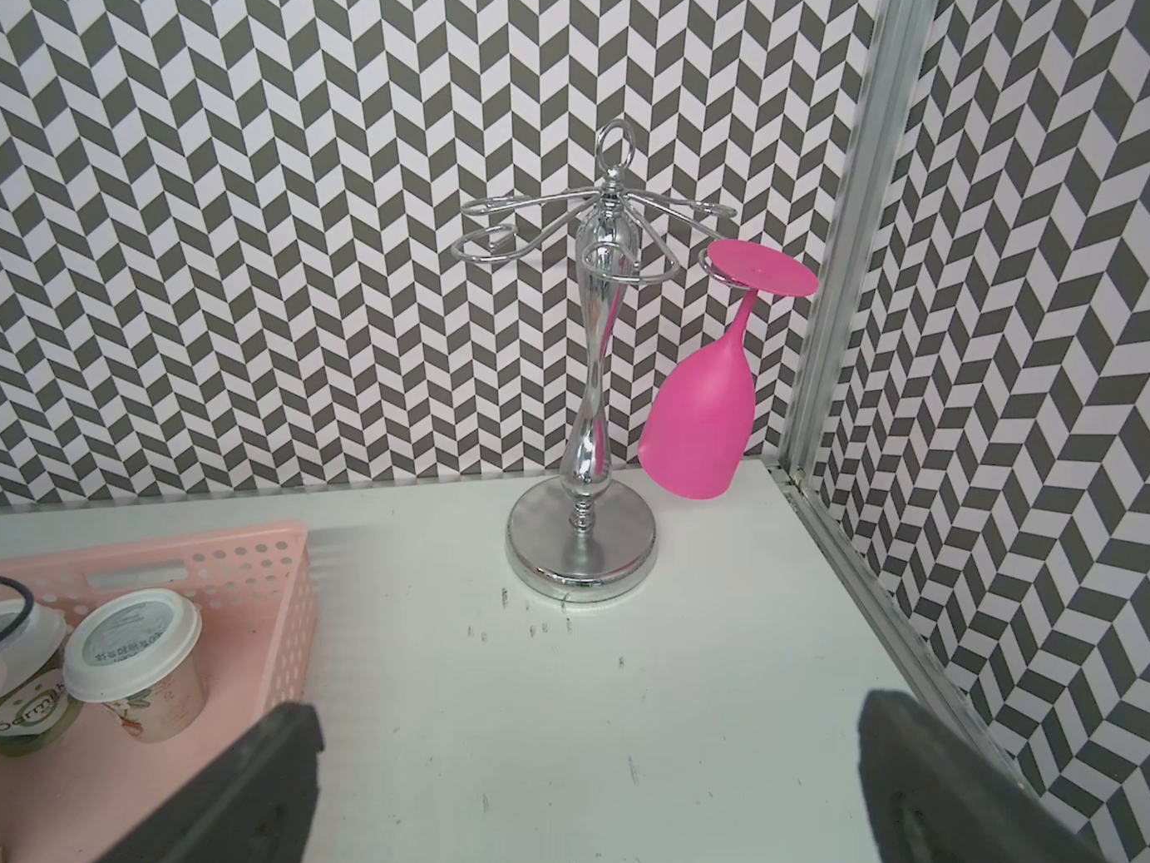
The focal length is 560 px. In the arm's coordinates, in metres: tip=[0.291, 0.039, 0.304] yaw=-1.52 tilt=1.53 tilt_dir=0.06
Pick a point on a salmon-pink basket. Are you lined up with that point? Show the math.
Salmon-pink basket: at (66, 798)
Spot straight below the gripper: below the picture
Offset right in the picture ≈ -0.307 m
Offset up in the picture ≈ 0.130 m
Picture right, in the arm's axes = (cos(yaw), sin(yaw)) = (cos(-1.52), sin(-1.52)) = (0.051, -0.999)
Picture up, in the arm's axes = (-sin(yaw), cos(yaw)) = (0.999, 0.051)
Move = offset right * picture right + offset up * picture up = -0.307 * (0.051, -0.999) + 0.130 * (0.999, 0.051) = (0.114, 0.313) m
Target = tip + move = (0.291, 0.039) + (0.114, 0.313) = (0.405, 0.352) m
Distance to move = sqrt(0.114^2 + 0.313^2) = 0.333 m
Lined up (within 0.02 m)? 0.333 >= 0.02, so no
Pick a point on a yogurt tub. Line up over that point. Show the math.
Yogurt tub: at (133, 670)
Spot straight below the gripper: below the picture
Offset right in the picture ≈ -0.263 m
Offset up in the picture ≈ 0.164 m
Picture right, in the arm's axes = (cos(yaw), sin(yaw)) = (cos(-1.52), sin(-1.52)) = (0.051, -0.999)
Picture up, in the arm's axes = (-sin(yaw), cos(yaw)) = (0.999, 0.051)
Move = offset right * picture right + offset up * picture up = -0.263 * (0.051, -0.999) + 0.164 * (0.999, 0.051) = (0.150, 0.271) m
Target = tip + move = (0.291, 0.039) + (0.150, 0.271) = (0.441, 0.310) m
Distance to move = sqrt(0.150^2 + 0.271^2) = 0.310 m
Already lined up (within 0.02 m)? 0.310 >= 0.02, so no
